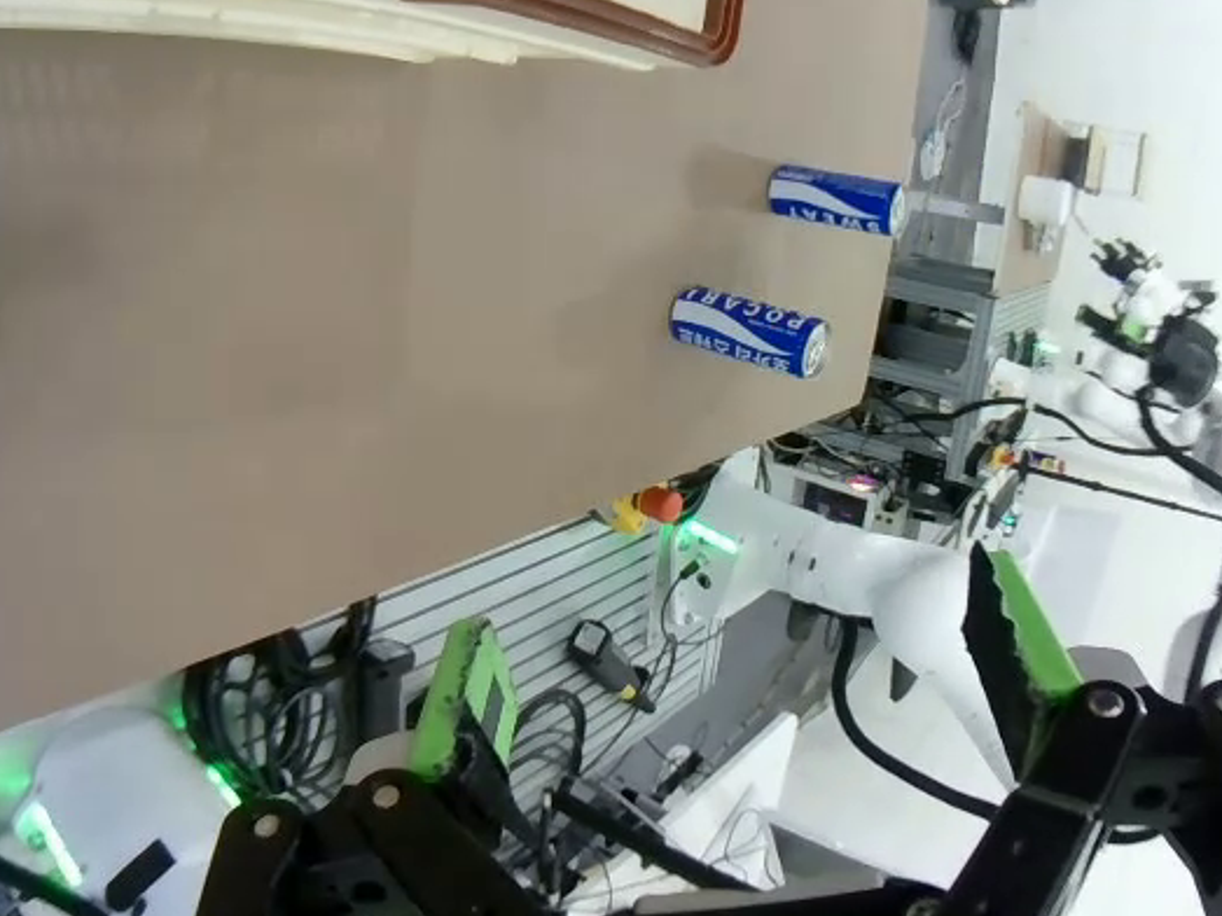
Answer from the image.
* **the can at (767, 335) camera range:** 67.6 cm
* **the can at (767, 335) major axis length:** 13.9 cm
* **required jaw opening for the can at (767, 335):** 5.0 cm
